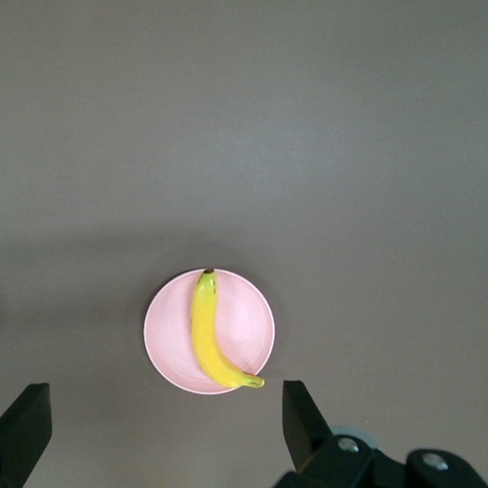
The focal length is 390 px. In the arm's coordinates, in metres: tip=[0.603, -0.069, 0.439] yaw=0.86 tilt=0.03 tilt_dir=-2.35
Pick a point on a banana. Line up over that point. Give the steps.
Banana: at (210, 329)
Going straight down, the gripper lands at: (190, 251)
Error right in the picture ~ 0.030 m
Error up in the picture ~ -0.116 m
Picture right, in the arm's axes = (cos(yaw), sin(yaw)) = (cos(0.86), sin(0.86)) = (0.652, 0.758)
Picture up, in the arm's axes = (-sin(yaw), cos(yaw)) = (-0.758, 0.652)
Move = error right * picture right + error up * picture up = 0.030 * (0.652, 0.758) + (-0.116) * (-0.758, 0.652) = (0.107, -0.053) m
New position = tip + move = (0.603, -0.069) + (0.107, -0.053) = (0.710, -0.122) m
Length of the move = sqrt(0.107**2 + (-0.053)**2) = 0.119 m
Lined up already (within 0.02 m)? 0.119 >= 0.02, so no
